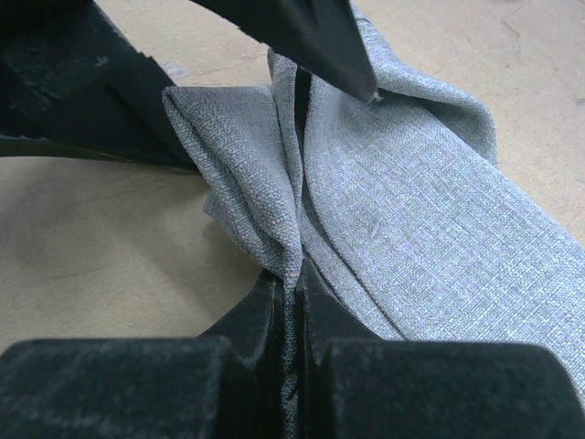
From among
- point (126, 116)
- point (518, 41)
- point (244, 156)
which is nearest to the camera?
point (244, 156)

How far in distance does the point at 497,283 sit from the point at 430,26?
18.1 cm

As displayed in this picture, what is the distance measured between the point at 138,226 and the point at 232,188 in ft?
0.184

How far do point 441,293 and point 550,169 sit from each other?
0.345 feet

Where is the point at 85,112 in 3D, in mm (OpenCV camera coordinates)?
(-71, -37, 137)

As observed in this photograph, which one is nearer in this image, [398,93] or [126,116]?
[126,116]

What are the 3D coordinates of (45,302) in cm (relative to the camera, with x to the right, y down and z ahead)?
(-9.0, 3.0, 14.3)

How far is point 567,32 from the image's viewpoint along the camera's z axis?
10.46 inches

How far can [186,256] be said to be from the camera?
157mm

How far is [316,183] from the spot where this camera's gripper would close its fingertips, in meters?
0.036

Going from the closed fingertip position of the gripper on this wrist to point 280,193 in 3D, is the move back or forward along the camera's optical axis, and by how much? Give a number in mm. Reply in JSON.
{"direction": "back", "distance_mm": 24}

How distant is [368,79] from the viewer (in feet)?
0.395

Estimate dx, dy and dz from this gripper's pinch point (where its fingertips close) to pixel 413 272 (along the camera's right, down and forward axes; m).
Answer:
(0.048, 0.003, 0.003)

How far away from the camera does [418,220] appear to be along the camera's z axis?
0.532 feet

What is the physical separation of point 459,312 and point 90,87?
0.155 meters

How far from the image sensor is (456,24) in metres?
0.258

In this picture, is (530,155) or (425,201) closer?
(425,201)

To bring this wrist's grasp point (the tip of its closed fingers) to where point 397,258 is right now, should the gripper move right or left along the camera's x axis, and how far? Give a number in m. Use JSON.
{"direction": "right", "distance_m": 0.042}

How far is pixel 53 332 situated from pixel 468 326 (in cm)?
14.8

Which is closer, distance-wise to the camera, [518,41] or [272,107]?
[272,107]

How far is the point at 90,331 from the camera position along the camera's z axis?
0.139 meters

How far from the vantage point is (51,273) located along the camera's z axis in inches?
5.85

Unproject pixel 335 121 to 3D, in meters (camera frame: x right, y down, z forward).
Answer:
(0.019, -0.043, 0.176)

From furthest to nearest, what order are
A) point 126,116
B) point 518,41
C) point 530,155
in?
point 518,41, point 530,155, point 126,116

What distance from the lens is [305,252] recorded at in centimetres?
15.4

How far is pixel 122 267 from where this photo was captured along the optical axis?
0.153m

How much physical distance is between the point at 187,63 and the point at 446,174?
145 mm
